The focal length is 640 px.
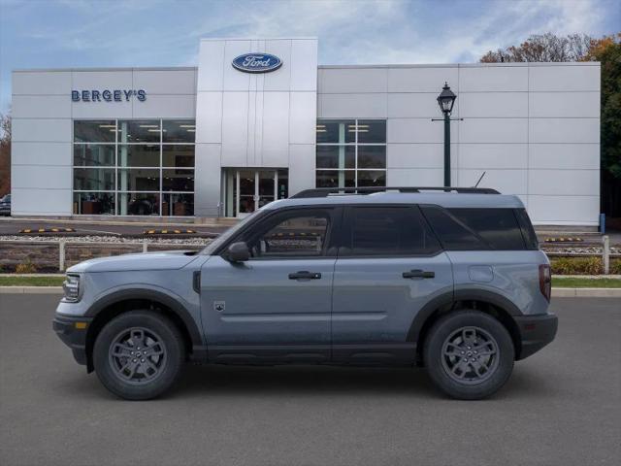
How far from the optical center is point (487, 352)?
18.2ft

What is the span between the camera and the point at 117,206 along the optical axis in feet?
111

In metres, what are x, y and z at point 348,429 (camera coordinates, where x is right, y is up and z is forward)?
(0.29, -1.47, 4.84)

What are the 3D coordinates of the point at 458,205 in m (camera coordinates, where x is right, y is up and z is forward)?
(1.31, 0.25, 5.72)

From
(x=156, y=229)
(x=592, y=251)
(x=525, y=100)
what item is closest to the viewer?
(x=592, y=251)

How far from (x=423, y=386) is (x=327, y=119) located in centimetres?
2704

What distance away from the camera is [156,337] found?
18.1 feet

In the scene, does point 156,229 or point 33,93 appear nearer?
point 156,229

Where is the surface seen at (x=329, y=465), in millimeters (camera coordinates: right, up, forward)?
(121, -1481, 4109)

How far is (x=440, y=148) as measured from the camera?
31078 millimetres

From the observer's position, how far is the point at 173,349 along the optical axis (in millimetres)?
5473

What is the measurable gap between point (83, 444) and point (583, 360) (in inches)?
213

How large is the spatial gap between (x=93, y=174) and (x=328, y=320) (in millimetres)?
31059

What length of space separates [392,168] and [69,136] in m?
16.7

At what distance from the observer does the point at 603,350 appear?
25.6ft

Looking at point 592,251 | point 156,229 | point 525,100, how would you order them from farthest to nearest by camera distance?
point 525,100 → point 156,229 → point 592,251

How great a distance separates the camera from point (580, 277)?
49.1ft

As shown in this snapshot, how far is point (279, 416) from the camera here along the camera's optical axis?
516 cm

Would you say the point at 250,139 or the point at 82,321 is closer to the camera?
the point at 82,321

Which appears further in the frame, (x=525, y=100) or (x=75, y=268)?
(x=525, y=100)

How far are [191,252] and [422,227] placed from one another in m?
2.21

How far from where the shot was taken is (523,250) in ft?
18.4

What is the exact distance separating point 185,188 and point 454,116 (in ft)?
46.0
